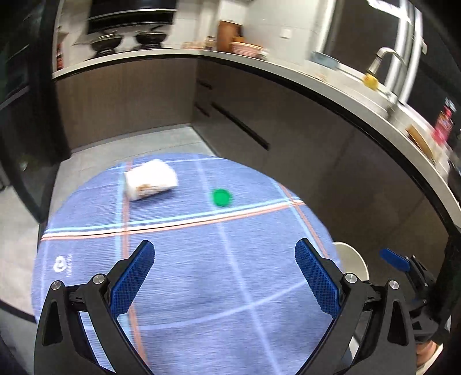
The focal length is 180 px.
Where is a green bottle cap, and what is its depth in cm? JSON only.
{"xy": [221, 197], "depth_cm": 32.8}
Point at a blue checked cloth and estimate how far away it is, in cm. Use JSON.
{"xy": [202, 274], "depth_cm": 22.7}
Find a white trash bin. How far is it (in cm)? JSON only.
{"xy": [350, 258], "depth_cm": 41.5}
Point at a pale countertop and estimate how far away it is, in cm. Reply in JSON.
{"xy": [289, 76], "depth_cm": 60.0}
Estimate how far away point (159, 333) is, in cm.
15.6
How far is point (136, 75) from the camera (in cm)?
104.5
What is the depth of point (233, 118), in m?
1.050
